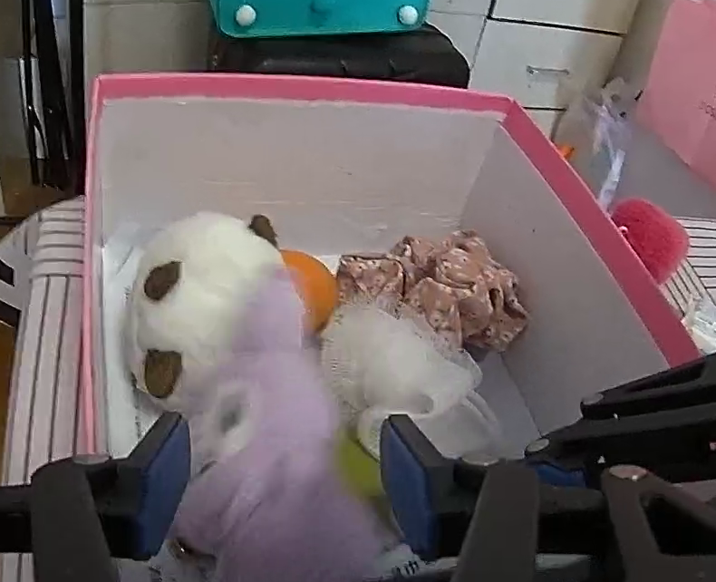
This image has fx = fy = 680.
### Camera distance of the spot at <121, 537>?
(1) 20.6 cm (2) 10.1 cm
2

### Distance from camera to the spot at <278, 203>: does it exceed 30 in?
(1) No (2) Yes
1

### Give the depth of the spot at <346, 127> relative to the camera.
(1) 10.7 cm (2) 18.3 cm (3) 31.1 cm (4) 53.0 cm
3

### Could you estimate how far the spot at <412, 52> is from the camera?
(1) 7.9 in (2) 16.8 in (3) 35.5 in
3

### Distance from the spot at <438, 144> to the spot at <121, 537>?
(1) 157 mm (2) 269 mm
2

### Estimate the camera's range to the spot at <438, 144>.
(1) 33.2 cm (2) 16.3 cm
1

